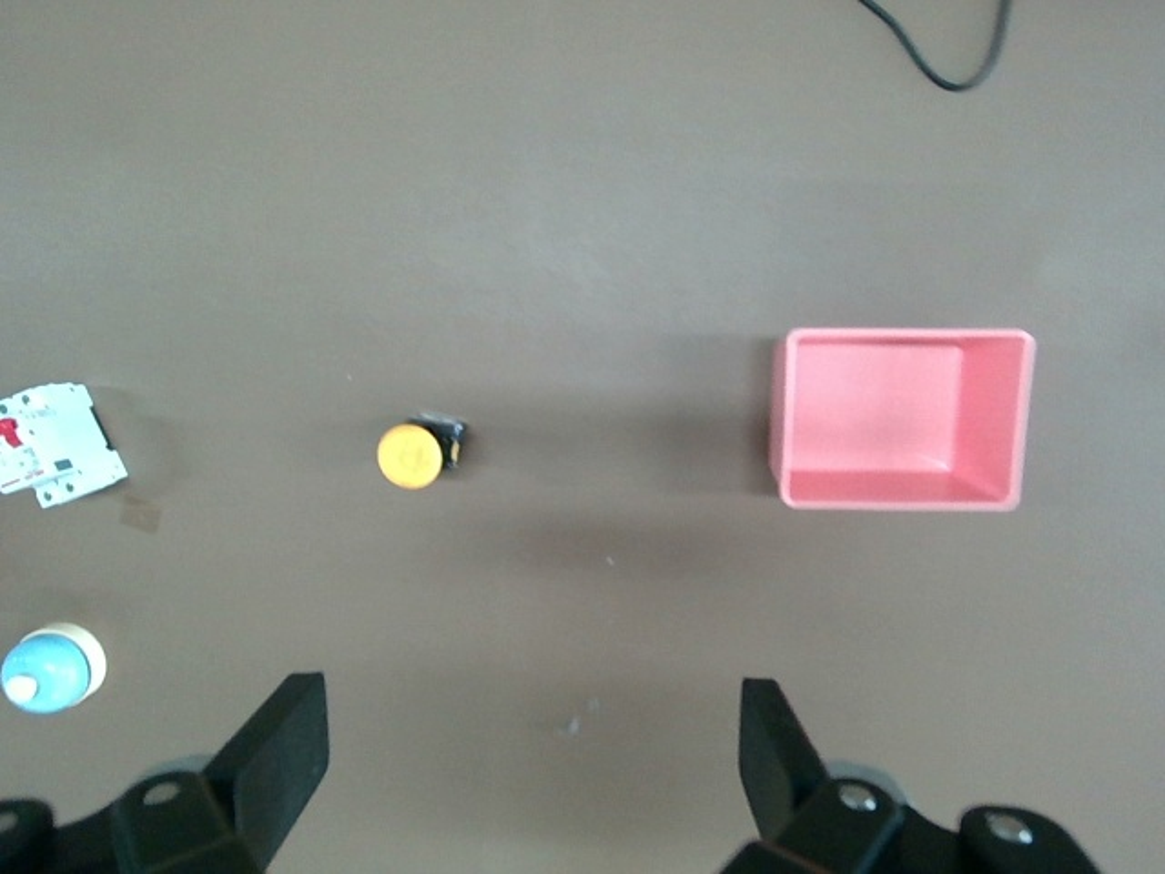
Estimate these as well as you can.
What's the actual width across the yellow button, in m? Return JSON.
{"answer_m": 0.039}
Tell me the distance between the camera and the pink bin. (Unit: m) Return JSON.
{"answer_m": 0.491}
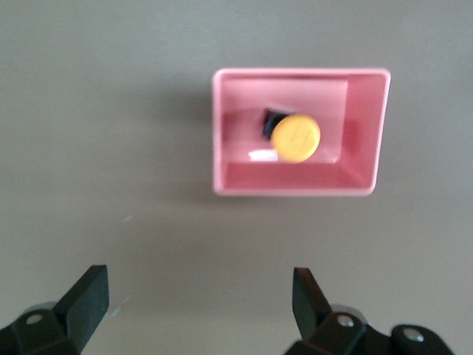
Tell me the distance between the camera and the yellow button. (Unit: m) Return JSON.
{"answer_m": 0.259}
